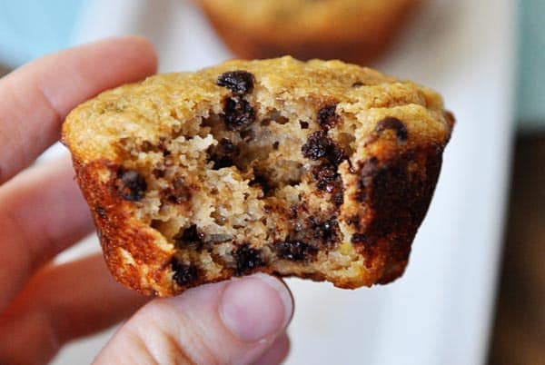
Q: What is the Euclidean distance between the chocolate chip located at (295, 251) and the chocolate chip muffin located at (259, 172)?
A: approximately 1.6 cm
Q: What's your best estimate of how long the chocolate chip muffin located at (259, 172) is?
A: approximately 6.3 cm
Q: Estimate the camera's range to the chocolate chip located at (295, 251).
A: approximately 18.6 cm
